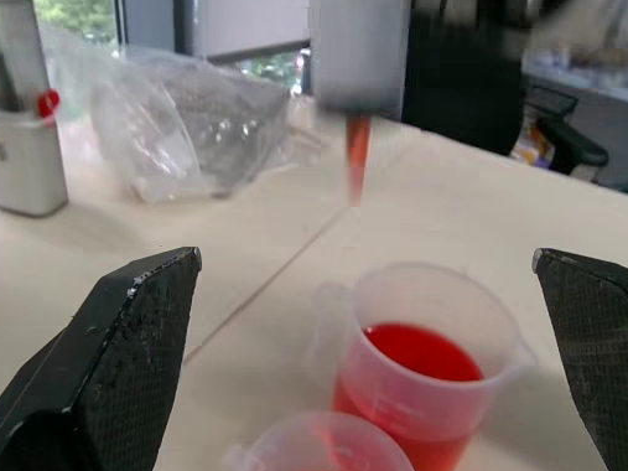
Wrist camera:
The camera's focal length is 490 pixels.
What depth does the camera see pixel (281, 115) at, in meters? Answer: ~0.541 meters
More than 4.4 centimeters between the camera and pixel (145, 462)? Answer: Yes
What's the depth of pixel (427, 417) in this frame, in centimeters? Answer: ~23.0 centimeters
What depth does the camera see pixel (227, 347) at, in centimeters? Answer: ~32.9 centimeters
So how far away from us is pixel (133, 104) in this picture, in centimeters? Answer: ~42.2 centimeters
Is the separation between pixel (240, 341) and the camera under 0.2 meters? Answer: No
